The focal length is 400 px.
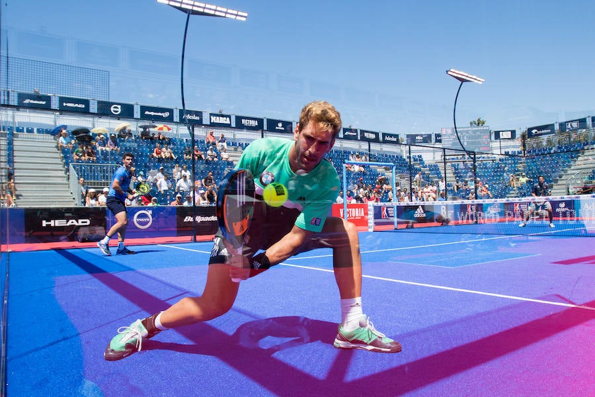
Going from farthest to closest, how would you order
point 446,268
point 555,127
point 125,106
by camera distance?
point 446,268 → point 555,127 → point 125,106

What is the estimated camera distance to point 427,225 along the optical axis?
10.5m

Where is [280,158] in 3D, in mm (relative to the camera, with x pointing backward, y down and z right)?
(-1468, -145, -61)

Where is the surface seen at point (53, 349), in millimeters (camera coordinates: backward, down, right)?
(-1814, 675, -1096)

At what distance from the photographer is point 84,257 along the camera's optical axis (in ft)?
18.5

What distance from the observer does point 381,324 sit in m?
2.20

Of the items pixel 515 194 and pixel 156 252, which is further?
pixel 515 194

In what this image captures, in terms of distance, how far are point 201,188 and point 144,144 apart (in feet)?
1.13

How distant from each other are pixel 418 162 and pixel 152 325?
334cm

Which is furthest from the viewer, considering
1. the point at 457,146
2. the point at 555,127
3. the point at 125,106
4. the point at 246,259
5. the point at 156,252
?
the point at 457,146

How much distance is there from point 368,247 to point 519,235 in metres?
3.95

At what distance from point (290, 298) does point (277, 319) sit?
57 cm

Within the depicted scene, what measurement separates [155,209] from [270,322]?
85 cm

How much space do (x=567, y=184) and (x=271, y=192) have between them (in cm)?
679

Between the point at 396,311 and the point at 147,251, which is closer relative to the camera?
the point at 396,311

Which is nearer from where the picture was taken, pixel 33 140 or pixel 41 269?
pixel 33 140

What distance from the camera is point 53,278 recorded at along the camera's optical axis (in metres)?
3.87

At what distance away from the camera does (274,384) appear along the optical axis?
144cm

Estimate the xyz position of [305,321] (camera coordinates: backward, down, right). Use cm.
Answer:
(-225, 68, 4)

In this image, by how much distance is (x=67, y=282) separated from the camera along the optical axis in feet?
11.9

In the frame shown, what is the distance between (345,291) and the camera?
1829 millimetres

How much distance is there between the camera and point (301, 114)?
1450 mm

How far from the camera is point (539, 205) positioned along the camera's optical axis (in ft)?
29.2
